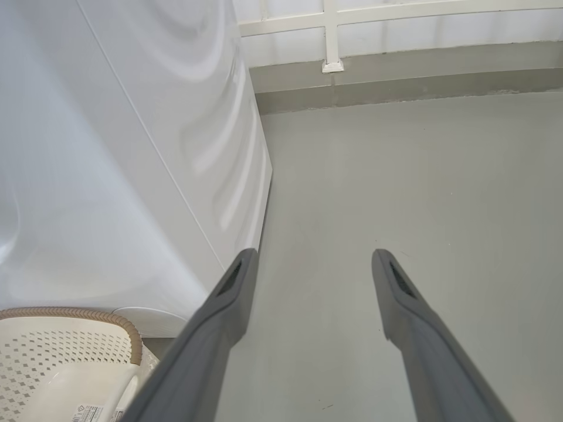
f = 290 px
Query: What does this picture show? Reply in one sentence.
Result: Two grey gripper fingers reach over a smooth grey floor, with a large white appliance-like object and a cream perforated basket on the left and a pale railing at the back.
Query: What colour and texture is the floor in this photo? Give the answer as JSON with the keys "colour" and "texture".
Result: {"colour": "grey", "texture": "smooth"}
Query: Can you estimate how far the white railing at (331,38) is from pixel (191,52)?
Result: 810 mm.
Query: Can you tell me whether pixel (191,52) or the white railing at (331,38) is closer to the camera?
Result: Pixel (191,52).
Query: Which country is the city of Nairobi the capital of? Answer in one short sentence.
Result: Nairobi is the capital of Kenya.
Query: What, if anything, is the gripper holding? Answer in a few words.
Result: Nothing; it's empty.
